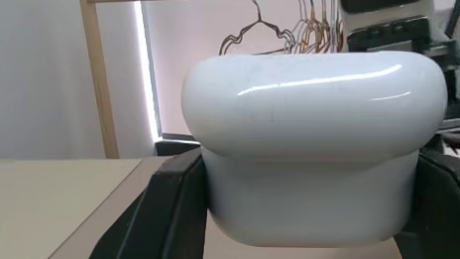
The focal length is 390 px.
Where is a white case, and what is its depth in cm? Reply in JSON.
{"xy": [314, 145], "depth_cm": 7.9}
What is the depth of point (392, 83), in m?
0.076
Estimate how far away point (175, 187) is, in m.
0.080
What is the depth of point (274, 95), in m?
0.077
